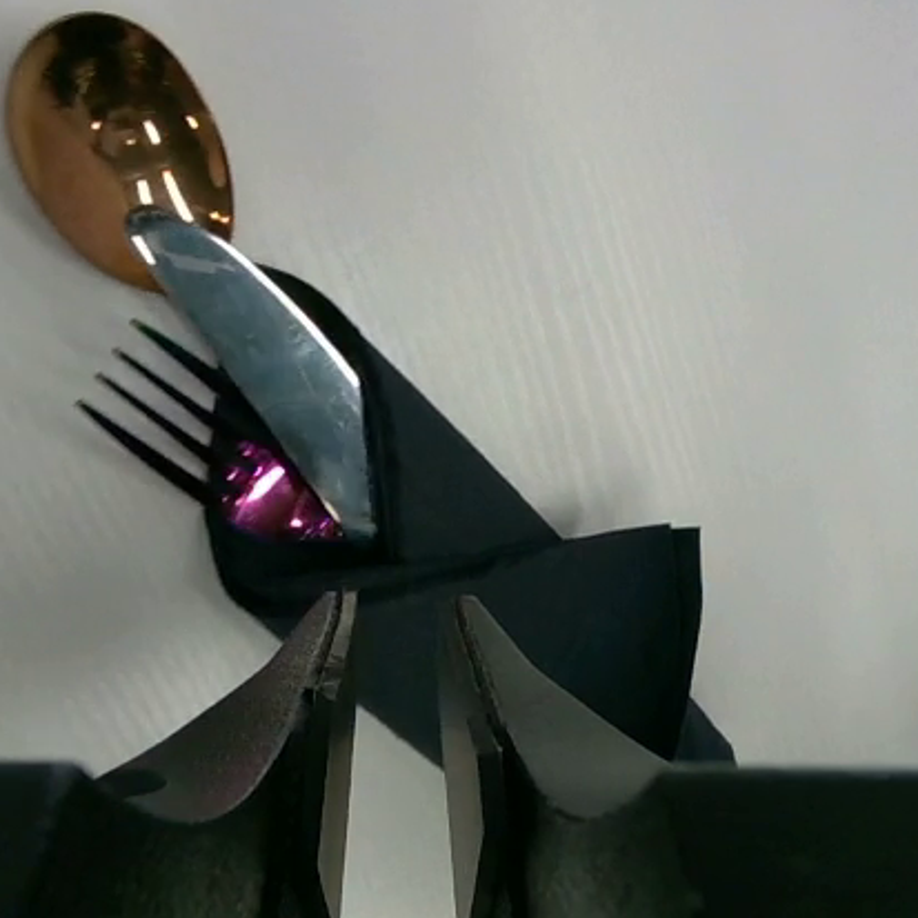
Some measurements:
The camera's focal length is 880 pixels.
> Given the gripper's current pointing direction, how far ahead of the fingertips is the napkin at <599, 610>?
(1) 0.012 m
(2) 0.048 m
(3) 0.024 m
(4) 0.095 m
(2)
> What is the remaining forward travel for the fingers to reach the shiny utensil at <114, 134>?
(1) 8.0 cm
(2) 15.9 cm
(1)
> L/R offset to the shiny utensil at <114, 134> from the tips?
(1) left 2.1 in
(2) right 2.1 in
(1)
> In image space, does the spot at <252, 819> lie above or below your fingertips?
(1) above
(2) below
(2)
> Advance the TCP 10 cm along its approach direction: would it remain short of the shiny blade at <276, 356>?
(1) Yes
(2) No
(2)
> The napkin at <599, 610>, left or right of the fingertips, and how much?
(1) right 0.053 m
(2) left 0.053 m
(1)
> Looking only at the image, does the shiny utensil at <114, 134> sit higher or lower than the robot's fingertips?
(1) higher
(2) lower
(1)
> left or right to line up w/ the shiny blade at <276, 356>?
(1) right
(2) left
(2)
